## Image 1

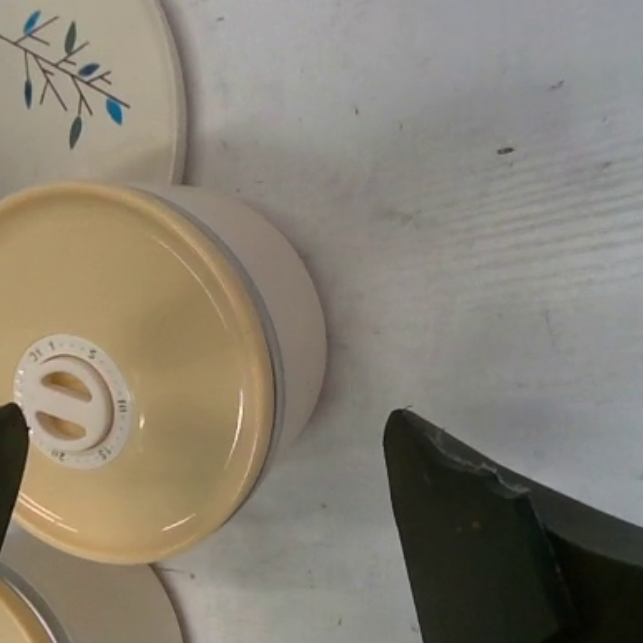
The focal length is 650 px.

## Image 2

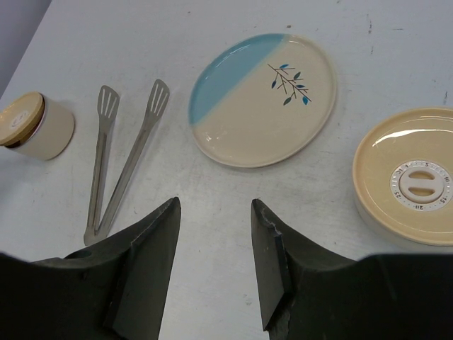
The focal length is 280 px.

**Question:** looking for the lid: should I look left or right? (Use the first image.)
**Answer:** left

